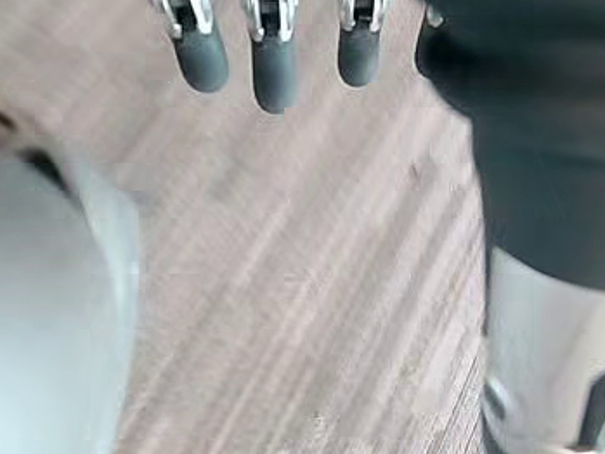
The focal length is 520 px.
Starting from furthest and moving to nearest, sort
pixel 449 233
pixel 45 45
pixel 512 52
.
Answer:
pixel 449 233, pixel 45 45, pixel 512 52

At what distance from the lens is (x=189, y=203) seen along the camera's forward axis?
61.9cm

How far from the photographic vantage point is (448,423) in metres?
0.818

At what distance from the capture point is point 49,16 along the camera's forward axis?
54.6cm

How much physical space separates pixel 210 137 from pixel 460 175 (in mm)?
416

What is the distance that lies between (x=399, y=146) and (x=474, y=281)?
26.0cm

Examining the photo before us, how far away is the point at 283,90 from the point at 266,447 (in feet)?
1.854

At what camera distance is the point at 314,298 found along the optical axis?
2.306 ft

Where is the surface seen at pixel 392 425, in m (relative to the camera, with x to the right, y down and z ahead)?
(0.131, 0.287, 0.767)

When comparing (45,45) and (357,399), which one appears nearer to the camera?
(45,45)

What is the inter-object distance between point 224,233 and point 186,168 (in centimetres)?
8.9

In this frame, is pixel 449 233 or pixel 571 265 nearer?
pixel 571 265

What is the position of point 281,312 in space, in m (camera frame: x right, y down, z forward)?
(-0.027, 0.109, 0.680)

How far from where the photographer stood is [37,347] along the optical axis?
139mm

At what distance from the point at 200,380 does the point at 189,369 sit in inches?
0.74

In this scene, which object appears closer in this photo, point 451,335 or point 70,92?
point 70,92

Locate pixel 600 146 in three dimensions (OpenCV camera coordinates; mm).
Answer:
(29, -8, 49)

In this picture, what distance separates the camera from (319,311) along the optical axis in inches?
27.86

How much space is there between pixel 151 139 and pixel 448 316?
1.691ft

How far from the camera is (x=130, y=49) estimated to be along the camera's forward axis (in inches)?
22.99

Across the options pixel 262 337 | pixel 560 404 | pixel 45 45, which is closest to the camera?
pixel 560 404

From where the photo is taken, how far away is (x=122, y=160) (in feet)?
1.907

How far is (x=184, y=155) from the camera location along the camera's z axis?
2.018ft
